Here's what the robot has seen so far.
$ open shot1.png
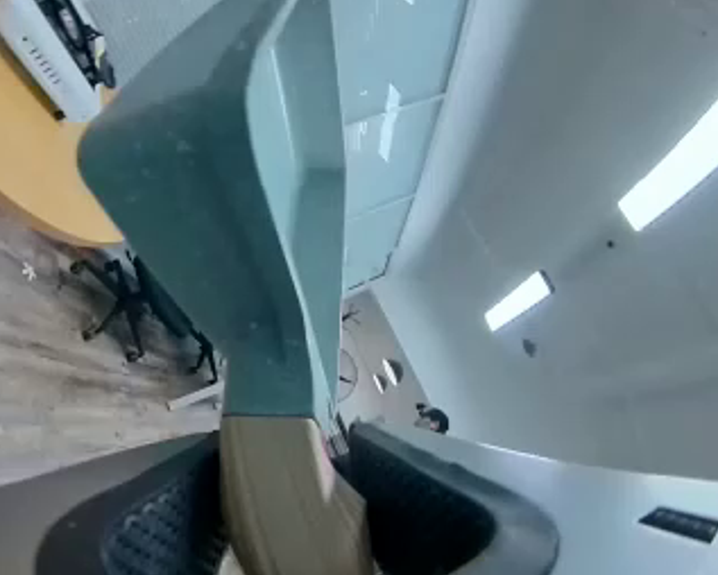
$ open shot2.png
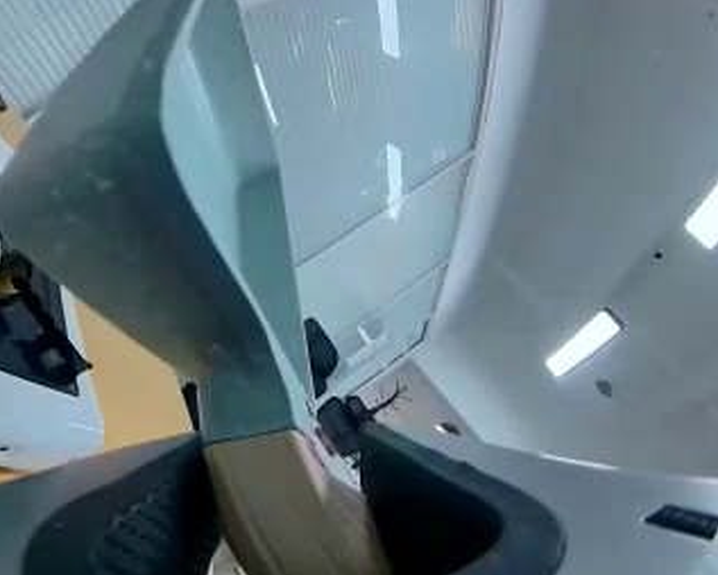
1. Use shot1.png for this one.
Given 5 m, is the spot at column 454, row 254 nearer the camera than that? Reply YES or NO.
YES
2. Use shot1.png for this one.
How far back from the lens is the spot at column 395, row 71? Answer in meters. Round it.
1.6
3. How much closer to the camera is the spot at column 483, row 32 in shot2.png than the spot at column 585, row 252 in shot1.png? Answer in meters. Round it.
1.5
